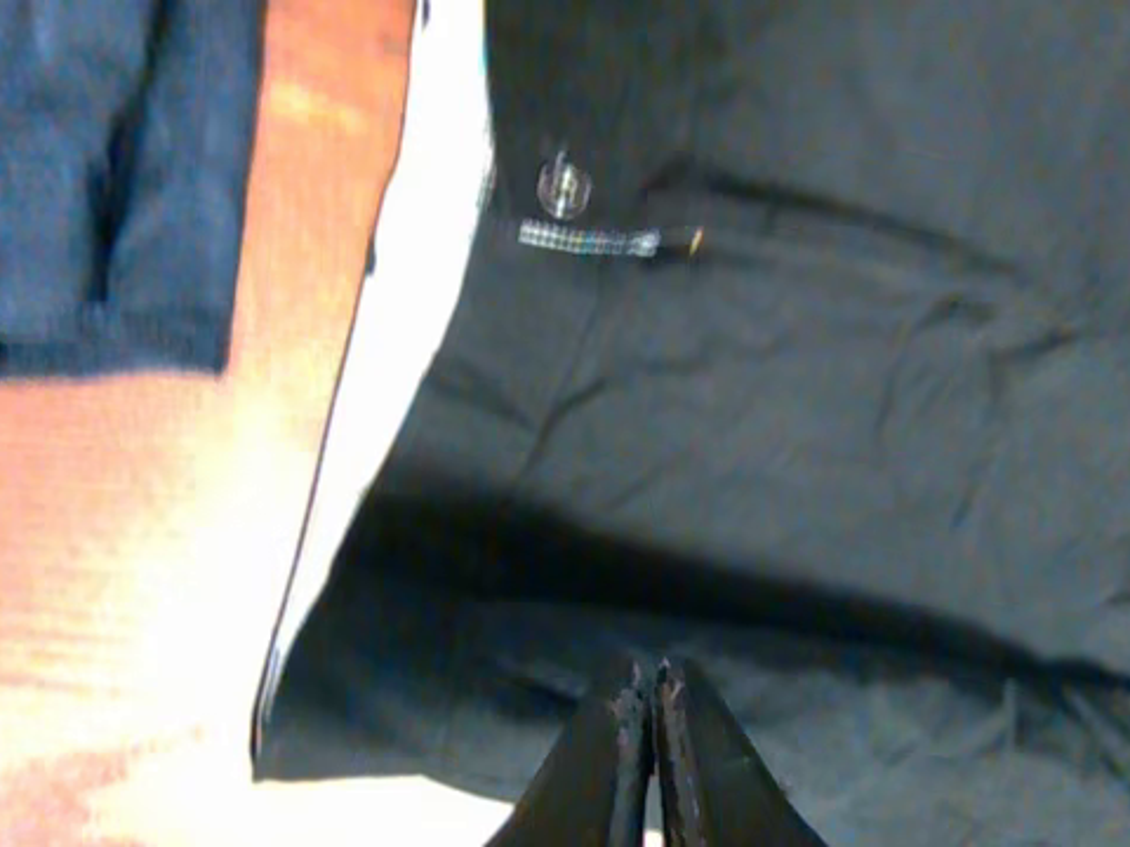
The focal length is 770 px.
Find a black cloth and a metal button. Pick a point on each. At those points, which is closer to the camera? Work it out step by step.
Black cloth: at (938, 457), depth ≈ 28.2 cm
Metal button: at (561, 177), depth ≈ 23.6 cm
Depths: 23.6 < 28.2
Answer: metal button
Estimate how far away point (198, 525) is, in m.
0.23
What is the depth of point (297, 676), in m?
0.23
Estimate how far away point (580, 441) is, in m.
0.25
